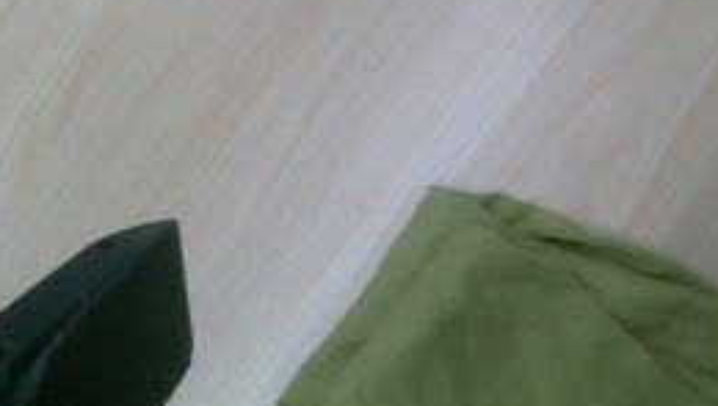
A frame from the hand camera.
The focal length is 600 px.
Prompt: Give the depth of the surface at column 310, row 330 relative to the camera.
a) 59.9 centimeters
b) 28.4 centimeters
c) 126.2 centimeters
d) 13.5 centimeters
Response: b)

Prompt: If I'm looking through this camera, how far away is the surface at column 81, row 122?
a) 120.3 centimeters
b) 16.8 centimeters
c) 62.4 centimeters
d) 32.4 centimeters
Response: d)

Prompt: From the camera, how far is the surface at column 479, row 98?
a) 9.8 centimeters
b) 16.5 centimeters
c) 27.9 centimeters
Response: c)

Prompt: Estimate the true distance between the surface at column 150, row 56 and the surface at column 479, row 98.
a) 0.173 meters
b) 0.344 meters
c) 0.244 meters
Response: a)

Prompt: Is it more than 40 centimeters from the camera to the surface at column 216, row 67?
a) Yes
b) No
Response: b)

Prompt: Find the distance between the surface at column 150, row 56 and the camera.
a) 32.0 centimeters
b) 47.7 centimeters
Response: a)

